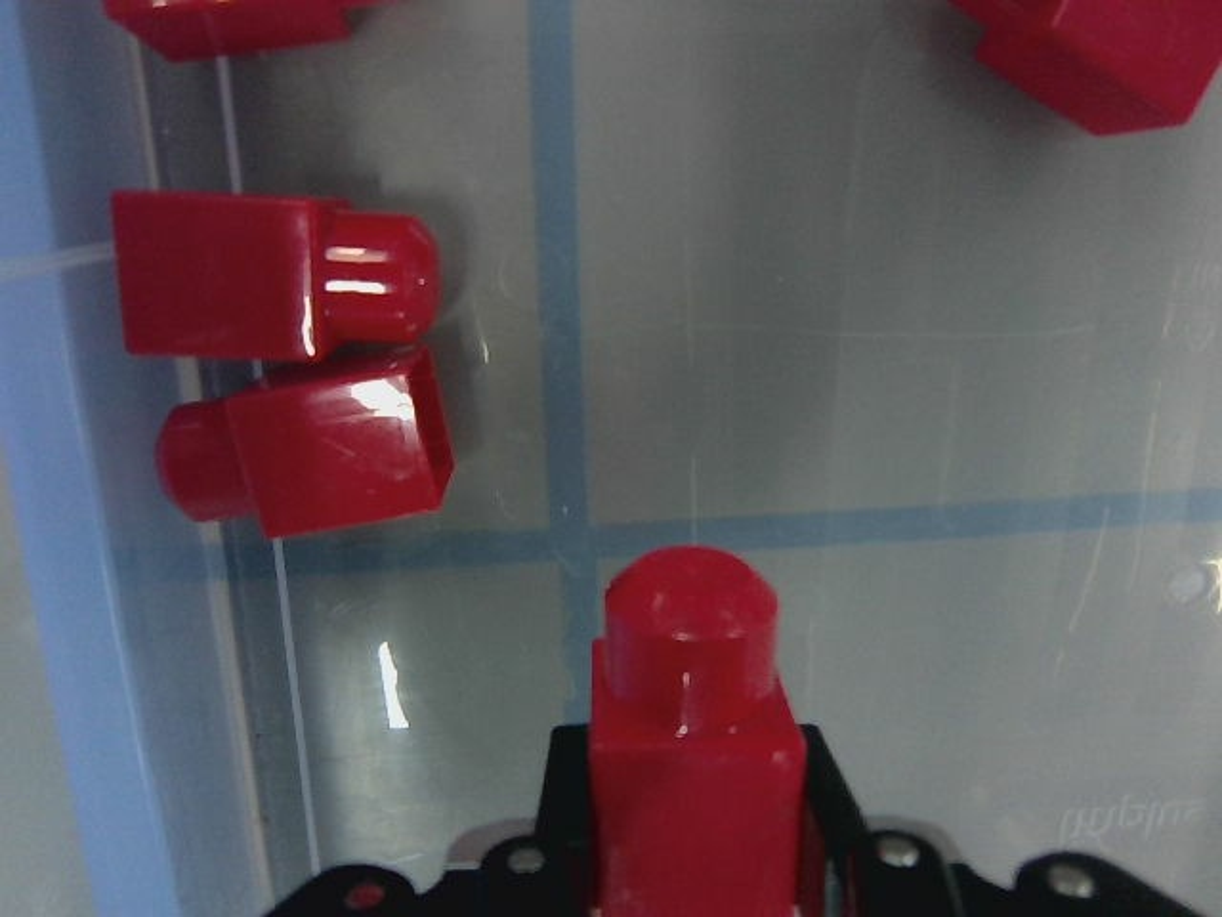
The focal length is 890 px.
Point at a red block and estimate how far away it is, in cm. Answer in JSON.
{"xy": [697, 749], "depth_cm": 12.6}
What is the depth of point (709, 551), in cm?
14.1
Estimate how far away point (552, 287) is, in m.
0.210
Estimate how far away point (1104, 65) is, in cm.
17.6
